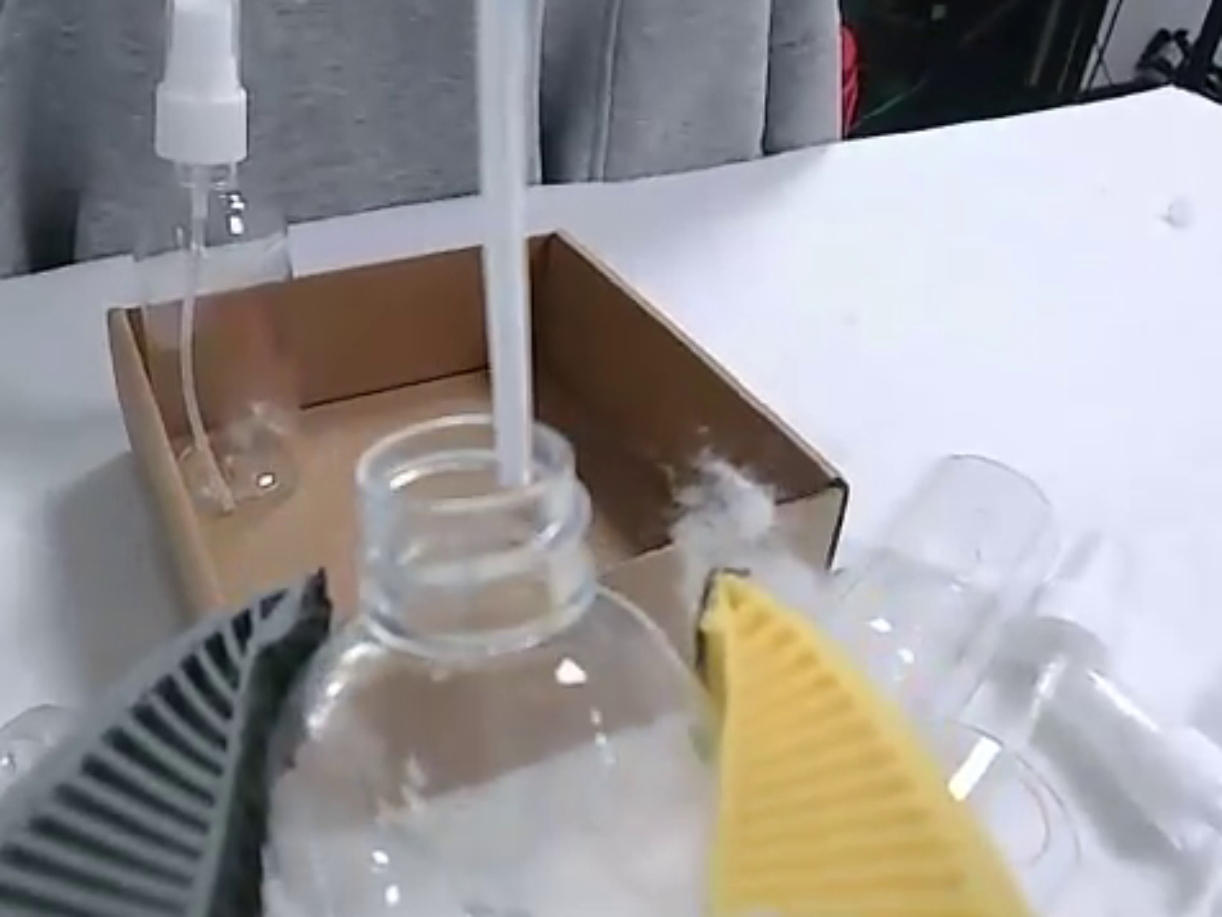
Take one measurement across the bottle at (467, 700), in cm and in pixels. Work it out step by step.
Physical size ≈ 3.7 cm
Edge pixels: (297, 691), (709, 715)
Size in the image = sqrt((709 - 297)^2 + (715 - 691)^2) = 413 px
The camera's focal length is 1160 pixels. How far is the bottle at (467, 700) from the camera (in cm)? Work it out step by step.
Depth = focal length * physical size / size in the image = 1160 * 3.7 / 413 = 10.4 cm
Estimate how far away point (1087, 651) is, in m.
0.290
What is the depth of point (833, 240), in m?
0.505
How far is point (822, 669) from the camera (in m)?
0.101
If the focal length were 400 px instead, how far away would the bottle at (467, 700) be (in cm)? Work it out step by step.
Depth = focal length * physical size / size in the image = 400 * 3.7 / 413 = 3.6 cm
